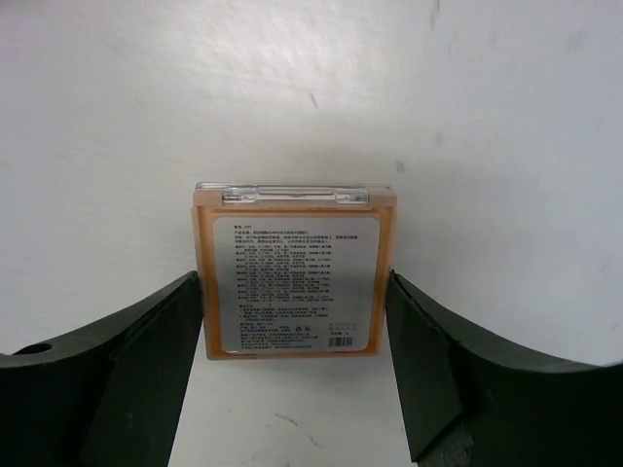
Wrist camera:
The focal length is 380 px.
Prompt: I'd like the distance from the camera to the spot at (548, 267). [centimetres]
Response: 19.3

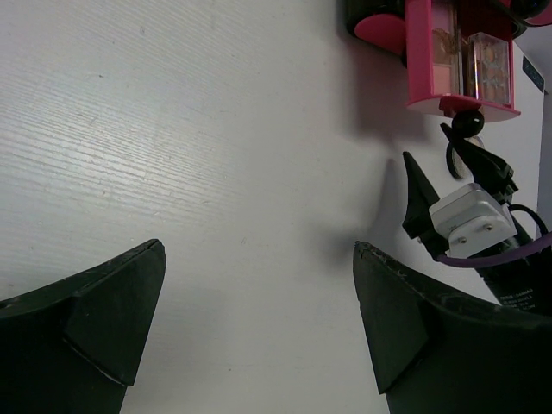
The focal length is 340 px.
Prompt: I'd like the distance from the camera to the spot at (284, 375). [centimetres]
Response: 32.8

